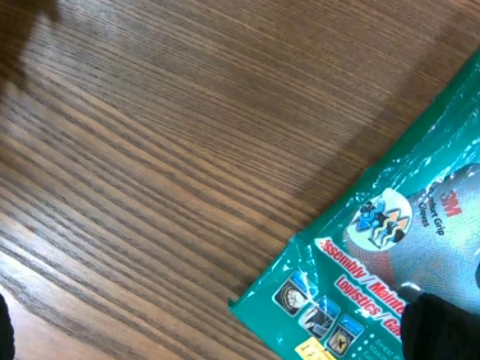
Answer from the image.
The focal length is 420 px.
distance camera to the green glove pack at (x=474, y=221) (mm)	197
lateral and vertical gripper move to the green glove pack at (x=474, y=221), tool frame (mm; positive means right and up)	[+125, -37]
